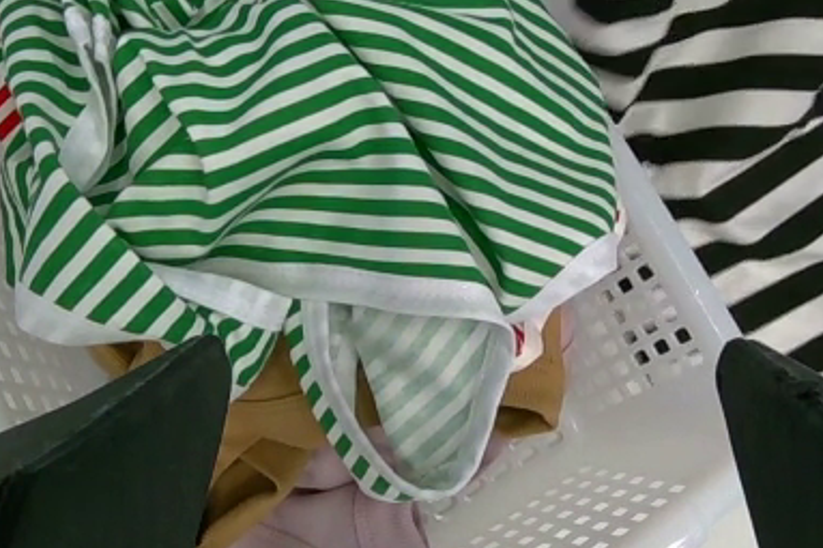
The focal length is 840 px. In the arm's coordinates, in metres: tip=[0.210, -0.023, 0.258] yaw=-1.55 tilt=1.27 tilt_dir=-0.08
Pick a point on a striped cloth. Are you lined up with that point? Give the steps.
Striped cloth: pixel (312, 125)
Going straight down, the gripper lands at: (345, 471)
Error right in the image ≈ -0.027 m
Error up in the image ≈ 0.094 m
Image right, in the arm's axes = (cos(yaw), sin(yaw)) = (cos(-1.55), sin(-1.55)) = (0.021, -1.000)
Image up, in the arm's axes = (-sin(yaw), cos(yaw)) = (1.000, 0.021)
Move = error right · image right + error up · image up = -0.027 · (0.021, -1.000) + 0.094 · (1.000, 0.021) = (0.093, 0.029) m
New position = tip + move = (0.210, -0.023) + (0.093, 0.029) = (0.303, 0.006) m
Length of the move = √(0.093² + 0.029²) = 0.097 m
Lined up (within 0.02 m)? 0.097 ≥ 0.02, so no
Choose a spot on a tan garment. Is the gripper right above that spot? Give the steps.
Tan garment: pixel (269, 437)
Going straight down, the gripper lands at: (345, 471)
Error right in the image ≈ -0.025 m
Error up in the image ≈ 0.014 m
Image right, in the arm's axes = (cos(yaw), sin(yaw)) = (cos(-1.55), sin(-1.55)) = (0.021, -1.000)
Image up, in the arm's axes = (-sin(yaw), cos(yaw)) = (1.000, 0.021)
Move = error right · image right + error up · image up = -0.025 · (0.021, -1.000) + 0.014 · (1.000, 0.021) = (0.013, 0.025) m
New position = tip + move = (0.210, -0.023) + (0.013, 0.025) = (0.223, 0.002) m
Length of the move = √(0.013² + 0.025²) = 0.028 m
Lined up (within 0.02 m)? 0.028 ≥ 0.02, so no
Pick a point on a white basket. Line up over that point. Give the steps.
White basket: pixel (589, 512)
Going straight down, the gripper lands at: (345, 471)
Error right in the image ≈ 0.106 m
Error up in the image ≈ -0.007 m
Image right, in the arm's axes = (cos(yaw), sin(yaw)) = (cos(-1.55), sin(-1.55)) = (0.021, -1.000)
Image up, in the arm's axes = (-sin(yaw), cos(yaw)) = (1.000, 0.021)
Move = error right · image right + error up · image up = 0.106 · (0.021, -1.000) + (-0.007) · (1.000, 0.021) = (-0.005, -0.106) m
New position = tip + move = (0.210, -0.023) + (-0.005, -0.106) = (0.205, -0.129) m
Length of the move = √((-0.005)² + (-0.106)²) = 0.106 m
Lined up before moving (within 0.02 m)? 0.106 ≥ 0.02, so no
